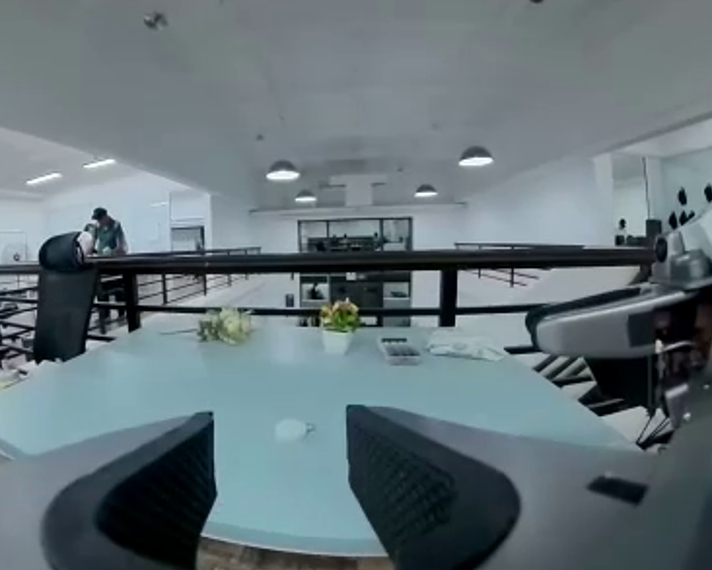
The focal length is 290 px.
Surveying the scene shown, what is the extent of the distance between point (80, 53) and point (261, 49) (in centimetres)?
195.5

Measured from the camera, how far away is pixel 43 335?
85.2cm

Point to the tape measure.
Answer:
(294, 430)

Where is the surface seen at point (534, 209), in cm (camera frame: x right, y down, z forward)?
(296.9, -117.8, 465.5)

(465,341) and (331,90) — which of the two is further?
(331,90)

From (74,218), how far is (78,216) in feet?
0.30

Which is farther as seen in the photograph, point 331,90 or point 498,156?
point 498,156

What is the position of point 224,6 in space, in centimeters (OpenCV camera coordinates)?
(-108.4, -269.3, 192.8)

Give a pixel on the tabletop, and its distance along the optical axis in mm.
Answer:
(135, 391), 483 mm

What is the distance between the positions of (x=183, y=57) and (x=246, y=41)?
75.7 centimetres

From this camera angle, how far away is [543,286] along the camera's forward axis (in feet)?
8.94

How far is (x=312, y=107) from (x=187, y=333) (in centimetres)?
428.6

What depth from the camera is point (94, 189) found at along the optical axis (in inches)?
154.83

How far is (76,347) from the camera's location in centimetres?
83.6

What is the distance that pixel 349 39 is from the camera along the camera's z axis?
2774mm

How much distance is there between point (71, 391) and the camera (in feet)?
1.37

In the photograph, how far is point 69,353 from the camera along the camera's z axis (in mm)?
832

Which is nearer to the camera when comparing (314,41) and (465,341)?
(465,341)

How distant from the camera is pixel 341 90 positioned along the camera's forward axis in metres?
3.71
